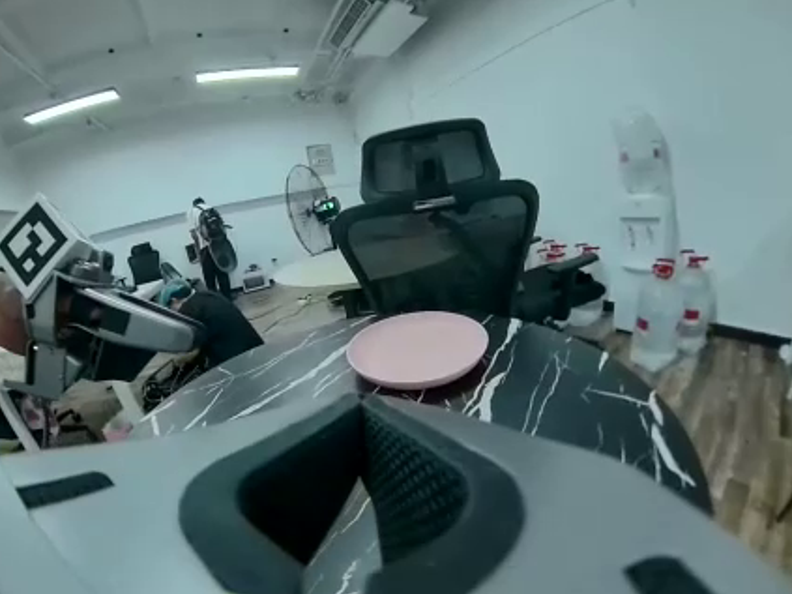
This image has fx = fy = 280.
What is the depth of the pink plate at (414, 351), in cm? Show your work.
Physical span ≈ 23.7 cm
Edges: (349, 359), (487, 342)
Span in the image = √((487 − 349)² + (359 − 342)²) = 139 px
Distance = focal length × physical span ÷ span in the image = 280 × 23.7 ÷ 139 = 47.7 cm
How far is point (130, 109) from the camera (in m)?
3.285
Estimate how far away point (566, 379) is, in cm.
33.7
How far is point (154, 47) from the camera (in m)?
2.445
